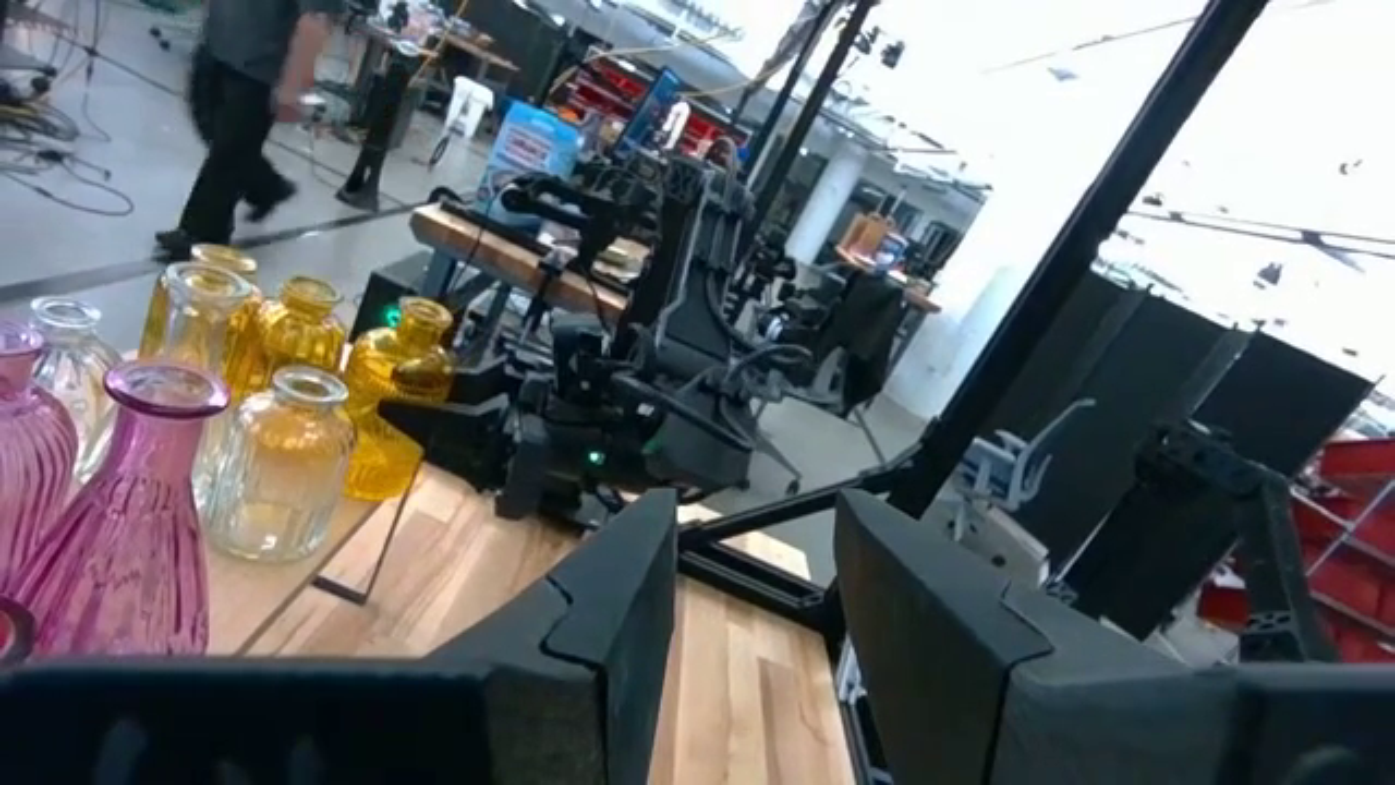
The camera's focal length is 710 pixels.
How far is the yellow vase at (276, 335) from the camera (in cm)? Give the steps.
Physical size ≈ 6.1 cm
Endpoints: (229, 350), (336, 318)
Size in the image = √((336 − 229)² + (350 − 318)²) = 112 px
Depth = focal length × physical size / size in the image = 710 × 6.1 / 112 = 38.7 cm
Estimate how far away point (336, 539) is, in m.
0.412
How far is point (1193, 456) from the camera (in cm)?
68.7
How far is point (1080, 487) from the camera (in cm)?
371.2
